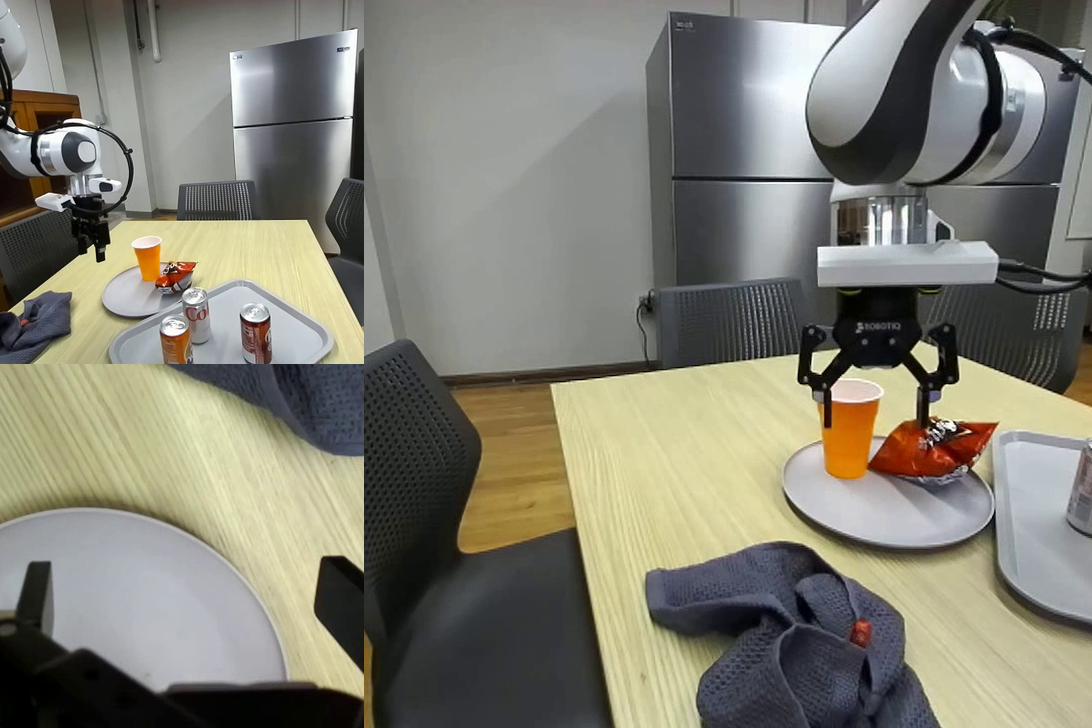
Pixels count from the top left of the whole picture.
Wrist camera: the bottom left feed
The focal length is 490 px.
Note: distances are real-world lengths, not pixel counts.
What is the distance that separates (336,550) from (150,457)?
0.436 ft

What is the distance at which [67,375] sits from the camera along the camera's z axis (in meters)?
0.284

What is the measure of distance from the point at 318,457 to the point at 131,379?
0.407ft

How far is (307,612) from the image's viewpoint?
34.7 centimetres

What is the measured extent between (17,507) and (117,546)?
0.228ft

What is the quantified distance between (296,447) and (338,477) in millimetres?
33

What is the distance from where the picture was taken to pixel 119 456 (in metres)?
0.302

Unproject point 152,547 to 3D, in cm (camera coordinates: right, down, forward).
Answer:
(-1.9, 0.1, 31.2)

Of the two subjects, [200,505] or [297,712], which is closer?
[297,712]

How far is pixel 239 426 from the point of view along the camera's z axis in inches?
12.10

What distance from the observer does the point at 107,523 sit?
11.84 inches

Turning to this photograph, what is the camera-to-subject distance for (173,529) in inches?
11.89

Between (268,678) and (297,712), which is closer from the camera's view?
(297,712)

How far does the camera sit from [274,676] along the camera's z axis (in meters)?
0.342

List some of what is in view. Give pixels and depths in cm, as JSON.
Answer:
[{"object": "plate", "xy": [114, 554], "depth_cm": 31.3}]

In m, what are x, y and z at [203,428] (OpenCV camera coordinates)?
(0.012, -0.072, 0.305)

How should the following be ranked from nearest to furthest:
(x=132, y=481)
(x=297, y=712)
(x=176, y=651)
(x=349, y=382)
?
(x=297, y=712) → (x=349, y=382) → (x=132, y=481) → (x=176, y=651)

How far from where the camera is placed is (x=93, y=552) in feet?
1.019
